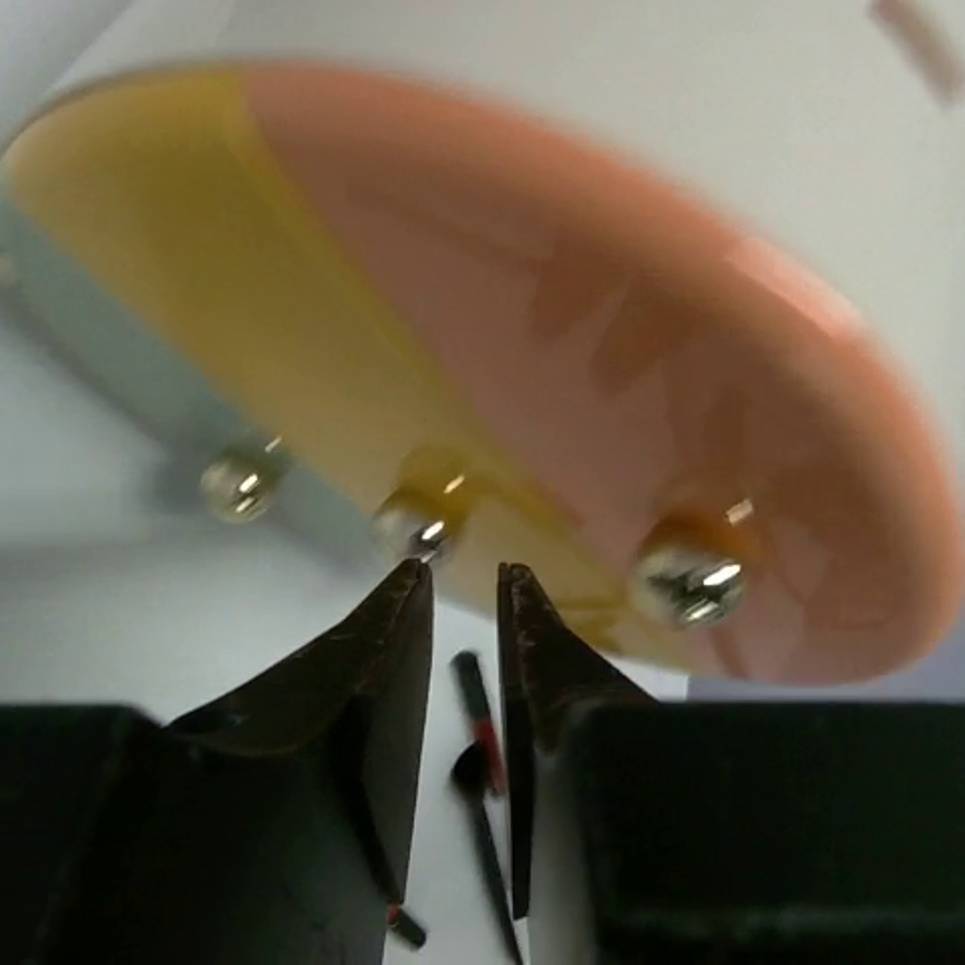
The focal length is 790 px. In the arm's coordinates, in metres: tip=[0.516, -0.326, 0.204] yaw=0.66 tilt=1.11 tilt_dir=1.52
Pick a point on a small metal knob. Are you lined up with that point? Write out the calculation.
Small metal knob: pixel (688, 588)
Spot straight below the gripper: (44, 495)
Gap right in the picture: about 0.027 m
Gap up in the picture: about -0.002 m
Picture right, in the arm's axes = (cos(yaw), sin(yaw)) = (cos(0.66), sin(0.66)) = (0.790, 0.613)
Picture up, in the arm's axes = (-sin(yaw), cos(yaw)) = (-0.613, 0.790)
Move = gap right * picture right + gap up * picture up = 0.027 * (0.790, 0.613) + (-0.002) * (-0.613, 0.790) = (0.023, 0.015) m
New position = tip + move = (0.516, -0.326) + (0.023, 0.015) = (0.539, -0.311) m
Distance to move = sqrt(0.023^2 + 0.015^2) = 0.027 m
Lined up (within 0.02 m)? 0.027 >= 0.02, so no
